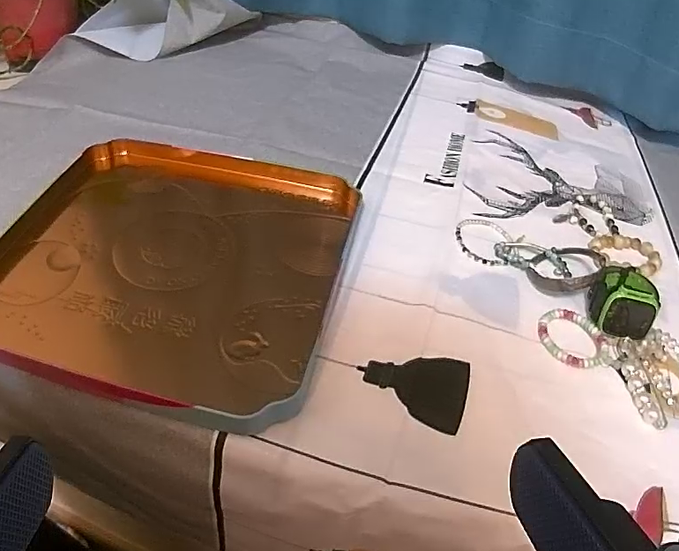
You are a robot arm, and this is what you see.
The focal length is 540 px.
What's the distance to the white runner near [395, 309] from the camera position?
Close to 35.7cm.
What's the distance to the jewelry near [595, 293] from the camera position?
Close to 36.6cm.
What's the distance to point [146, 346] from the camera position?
Close to 30.8cm.
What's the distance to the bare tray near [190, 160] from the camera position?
Close to 45.9cm.
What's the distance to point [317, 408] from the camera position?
Close to 29.2cm.
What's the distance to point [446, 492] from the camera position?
Close to 26.0cm.
